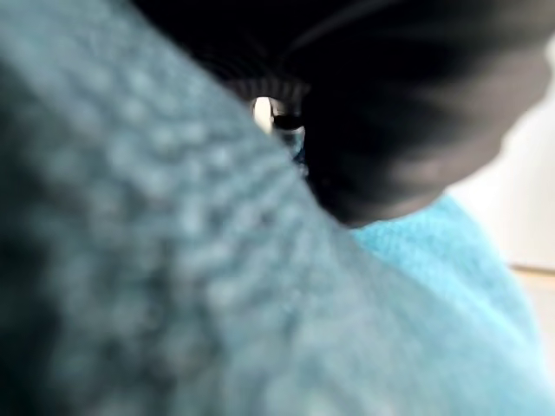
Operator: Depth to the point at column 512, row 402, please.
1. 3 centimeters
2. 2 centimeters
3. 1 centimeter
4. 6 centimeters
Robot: 4.
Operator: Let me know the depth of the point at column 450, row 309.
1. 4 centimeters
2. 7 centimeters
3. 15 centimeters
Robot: 2.
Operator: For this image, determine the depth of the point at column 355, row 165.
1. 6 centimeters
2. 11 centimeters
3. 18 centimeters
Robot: 1.
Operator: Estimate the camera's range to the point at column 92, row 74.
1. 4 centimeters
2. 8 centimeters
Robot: 1.
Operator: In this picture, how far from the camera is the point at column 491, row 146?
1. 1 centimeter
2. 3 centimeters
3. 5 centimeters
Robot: 3.
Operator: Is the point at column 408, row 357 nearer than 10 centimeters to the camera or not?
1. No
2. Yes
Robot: 2.
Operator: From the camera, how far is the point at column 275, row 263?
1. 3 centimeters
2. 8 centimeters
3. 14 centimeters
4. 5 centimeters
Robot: 4.
